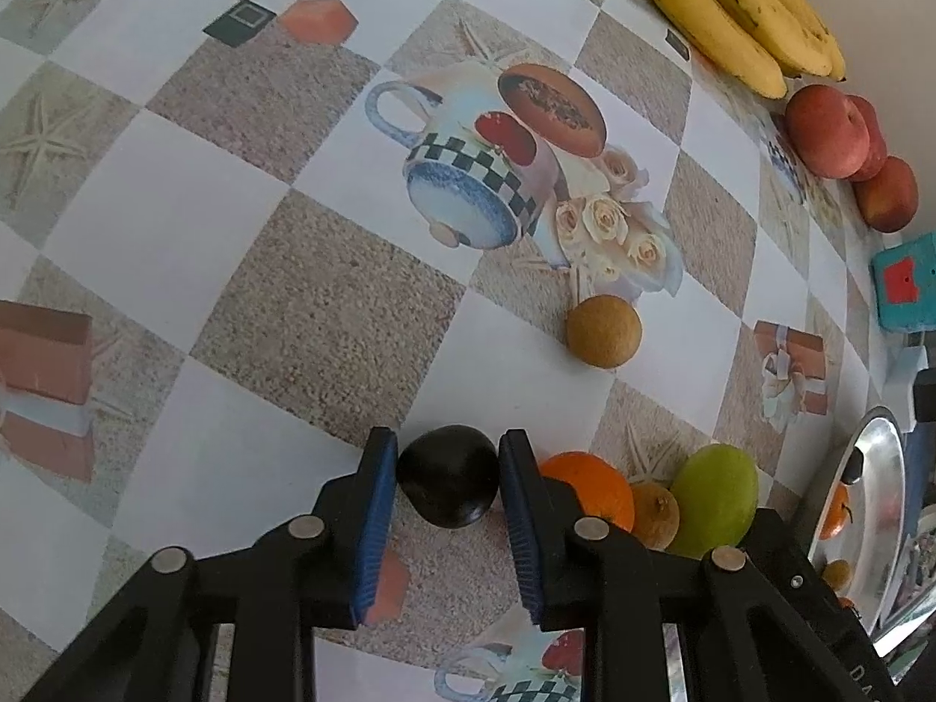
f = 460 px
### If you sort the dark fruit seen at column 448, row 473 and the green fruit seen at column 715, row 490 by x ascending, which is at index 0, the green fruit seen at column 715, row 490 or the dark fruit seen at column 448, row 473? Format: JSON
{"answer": "the dark fruit"}

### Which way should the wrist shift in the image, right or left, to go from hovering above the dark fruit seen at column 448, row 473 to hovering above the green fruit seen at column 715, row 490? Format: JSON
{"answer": "right"}

